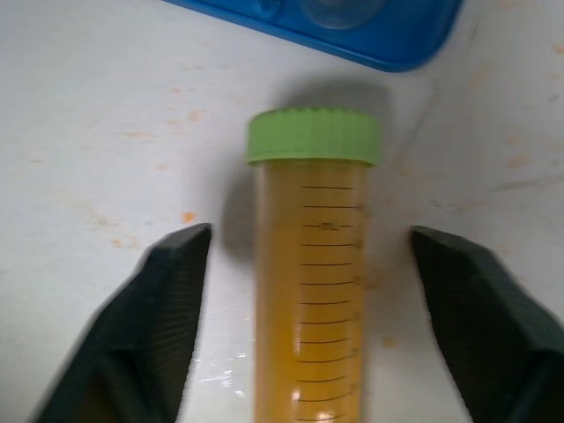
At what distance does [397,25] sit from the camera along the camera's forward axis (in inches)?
3.96

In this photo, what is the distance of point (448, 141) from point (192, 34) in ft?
0.297

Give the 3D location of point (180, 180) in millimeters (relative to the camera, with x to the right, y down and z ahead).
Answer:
(-34, -10, 119)

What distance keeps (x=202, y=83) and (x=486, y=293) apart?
10.3 centimetres

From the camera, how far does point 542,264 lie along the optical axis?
10.2 centimetres

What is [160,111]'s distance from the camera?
120mm

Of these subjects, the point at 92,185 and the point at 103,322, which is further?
the point at 92,185

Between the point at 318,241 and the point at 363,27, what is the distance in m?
0.066

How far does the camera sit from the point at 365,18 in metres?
0.101

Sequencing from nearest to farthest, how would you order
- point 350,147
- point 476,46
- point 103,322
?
point 103,322 < point 350,147 < point 476,46

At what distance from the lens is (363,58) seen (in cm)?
10.5

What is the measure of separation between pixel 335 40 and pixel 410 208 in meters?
0.056

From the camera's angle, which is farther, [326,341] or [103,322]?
[326,341]

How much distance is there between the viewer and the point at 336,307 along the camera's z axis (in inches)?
3.41

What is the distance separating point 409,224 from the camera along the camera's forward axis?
10.4cm

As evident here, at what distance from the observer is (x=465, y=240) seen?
0.276ft

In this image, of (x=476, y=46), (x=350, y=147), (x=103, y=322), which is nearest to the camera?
(x=103, y=322)

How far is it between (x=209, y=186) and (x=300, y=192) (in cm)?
4.3

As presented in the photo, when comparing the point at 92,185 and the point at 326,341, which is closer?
the point at 326,341

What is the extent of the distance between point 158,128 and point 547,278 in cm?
13.3

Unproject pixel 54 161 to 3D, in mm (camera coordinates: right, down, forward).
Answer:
(-83, -17, 126)

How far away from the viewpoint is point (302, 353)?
86mm

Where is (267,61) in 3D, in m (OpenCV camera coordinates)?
(-0.004, -0.049, 0.115)
